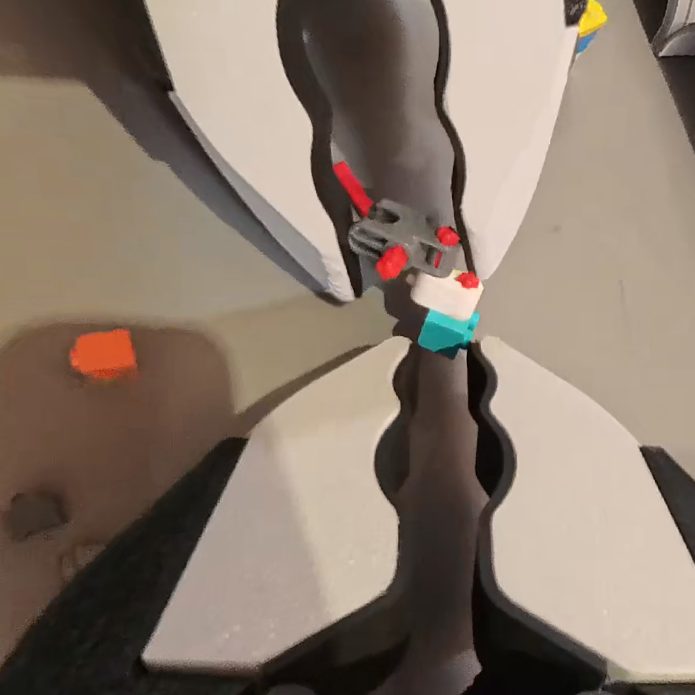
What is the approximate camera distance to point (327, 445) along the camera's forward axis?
0.10 meters

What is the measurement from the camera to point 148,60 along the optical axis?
118mm

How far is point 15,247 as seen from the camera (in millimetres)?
146

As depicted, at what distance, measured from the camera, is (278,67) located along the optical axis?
0.11 meters

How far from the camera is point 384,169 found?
170mm

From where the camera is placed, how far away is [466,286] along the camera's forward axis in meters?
0.13

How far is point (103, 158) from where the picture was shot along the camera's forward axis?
0.16 meters

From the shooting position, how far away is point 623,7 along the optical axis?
0.21 m

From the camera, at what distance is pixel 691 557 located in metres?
0.07
